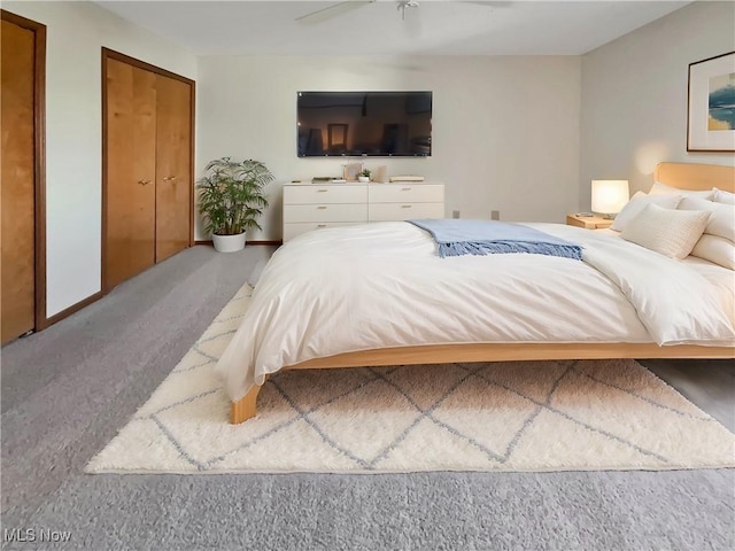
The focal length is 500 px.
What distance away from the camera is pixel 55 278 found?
3271mm

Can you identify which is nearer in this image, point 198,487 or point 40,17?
point 198,487

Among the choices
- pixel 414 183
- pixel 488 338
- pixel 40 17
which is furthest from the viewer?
pixel 414 183

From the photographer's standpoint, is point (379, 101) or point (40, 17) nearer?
point (40, 17)

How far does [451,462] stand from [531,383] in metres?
0.78

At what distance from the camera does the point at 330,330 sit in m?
1.95

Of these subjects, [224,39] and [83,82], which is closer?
[83,82]

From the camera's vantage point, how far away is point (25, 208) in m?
2.96

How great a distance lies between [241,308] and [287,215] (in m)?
2.28

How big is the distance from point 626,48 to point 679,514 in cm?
470

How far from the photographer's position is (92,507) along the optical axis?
4.94ft

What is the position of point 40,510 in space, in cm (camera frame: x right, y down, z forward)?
(-97, 70, 149)

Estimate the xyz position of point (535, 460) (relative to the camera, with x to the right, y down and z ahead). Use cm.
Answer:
(58, 64, 174)

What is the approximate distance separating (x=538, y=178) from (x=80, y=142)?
486 centimetres

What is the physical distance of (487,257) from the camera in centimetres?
229

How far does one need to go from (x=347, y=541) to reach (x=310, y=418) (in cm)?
68

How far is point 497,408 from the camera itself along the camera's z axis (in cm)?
212

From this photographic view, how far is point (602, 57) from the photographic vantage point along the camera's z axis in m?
5.37

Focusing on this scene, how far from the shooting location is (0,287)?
2.75 m

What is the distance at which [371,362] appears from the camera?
205cm

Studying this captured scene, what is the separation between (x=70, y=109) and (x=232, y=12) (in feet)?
5.19

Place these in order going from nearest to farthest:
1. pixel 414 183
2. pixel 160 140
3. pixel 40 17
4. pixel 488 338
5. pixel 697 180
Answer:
pixel 488 338
pixel 40 17
pixel 697 180
pixel 160 140
pixel 414 183

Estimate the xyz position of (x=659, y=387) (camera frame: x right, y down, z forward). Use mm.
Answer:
(1340, 513, 2307)
